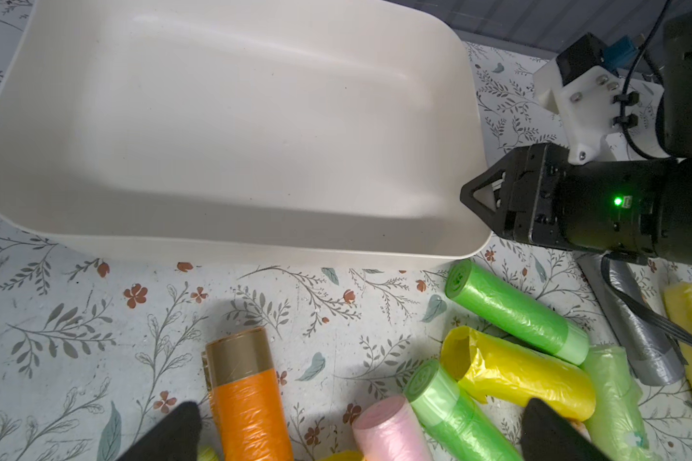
Looking at this image, is the light green roll at (476, 288) placed to the right or the left of the flowery table cover at (48, 342)?
Answer:
right
Horizontal direction for moving the yellow roll at (495, 369) to the flowery table cover at (48, 342)? (left/right)
Answer:
left
To get the light green roll at (476, 288) to the yellow roll at (495, 369), which way does it have to go in the frame: down or up?
Answer:
down
Would the fingertips go beyond being level with the yellow roll at (495, 369) if the gripper moved 70 millimeters the way it points? Return a boolean.
Answer:
false
